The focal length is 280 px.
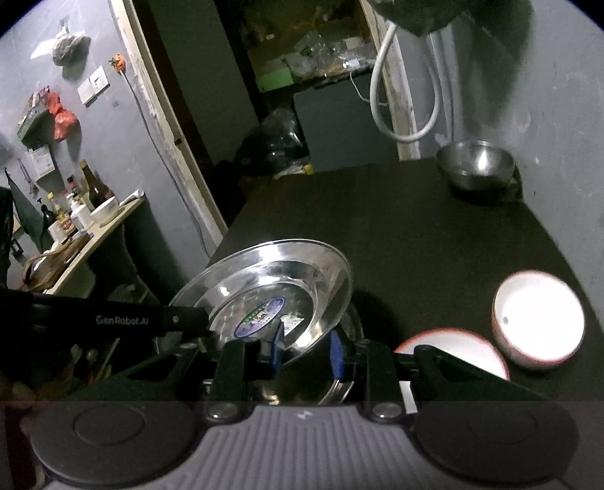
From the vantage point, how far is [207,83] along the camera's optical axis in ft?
4.52

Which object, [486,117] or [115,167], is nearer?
[486,117]

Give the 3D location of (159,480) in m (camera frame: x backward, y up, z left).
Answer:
(-0.031, -0.036, 0.025)

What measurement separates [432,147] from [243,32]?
1650 millimetres

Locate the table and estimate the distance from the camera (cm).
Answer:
(396, 226), 35.5 cm

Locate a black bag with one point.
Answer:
[279,140]

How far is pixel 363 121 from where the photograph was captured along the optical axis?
3.361 feet

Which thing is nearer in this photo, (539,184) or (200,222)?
(539,184)

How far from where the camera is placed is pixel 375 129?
1.04 meters

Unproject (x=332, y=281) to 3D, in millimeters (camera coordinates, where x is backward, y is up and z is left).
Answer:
(-193, -13, -16)

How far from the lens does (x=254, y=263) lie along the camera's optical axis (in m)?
0.25

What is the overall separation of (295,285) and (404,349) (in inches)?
3.79

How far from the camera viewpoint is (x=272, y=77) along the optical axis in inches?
62.15

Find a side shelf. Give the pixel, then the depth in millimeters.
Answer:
(104, 231), 790 millimeters

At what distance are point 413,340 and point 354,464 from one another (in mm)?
160

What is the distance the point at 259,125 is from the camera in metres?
1.69

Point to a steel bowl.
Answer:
(476, 162)

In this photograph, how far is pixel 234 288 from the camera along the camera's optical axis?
0.776 ft

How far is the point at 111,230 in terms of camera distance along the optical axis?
2.689 ft

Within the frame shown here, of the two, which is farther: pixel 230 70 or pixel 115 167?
pixel 230 70

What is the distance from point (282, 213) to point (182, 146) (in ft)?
2.10
